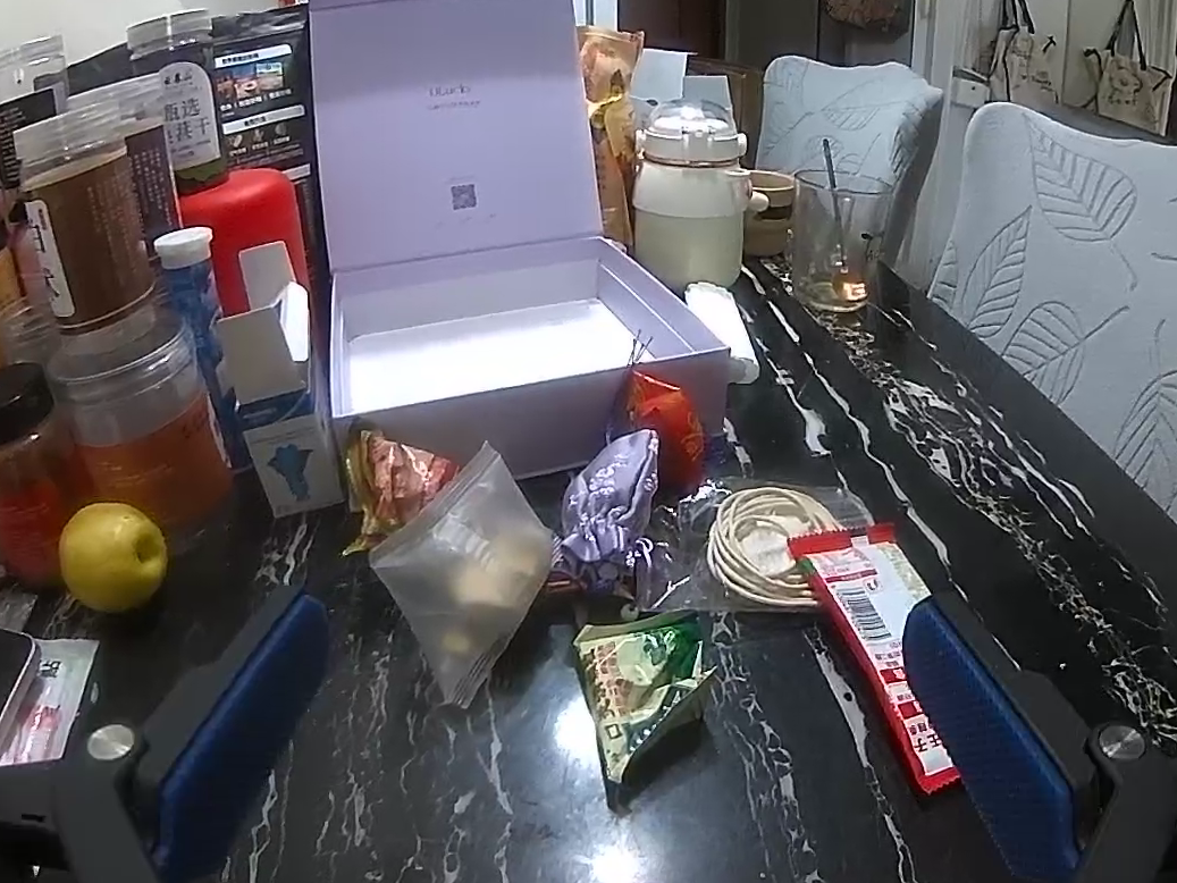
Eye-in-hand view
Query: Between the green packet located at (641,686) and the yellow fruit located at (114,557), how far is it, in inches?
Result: ~9.4 in
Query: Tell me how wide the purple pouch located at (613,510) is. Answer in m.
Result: ~0.037 m
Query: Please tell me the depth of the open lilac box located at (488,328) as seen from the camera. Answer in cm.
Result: ~53.5 cm
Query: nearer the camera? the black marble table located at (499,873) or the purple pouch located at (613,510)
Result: The black marble table
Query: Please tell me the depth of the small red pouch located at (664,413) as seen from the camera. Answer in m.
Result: ~0.321 m
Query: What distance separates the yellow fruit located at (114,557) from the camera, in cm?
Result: ~25.2 cm
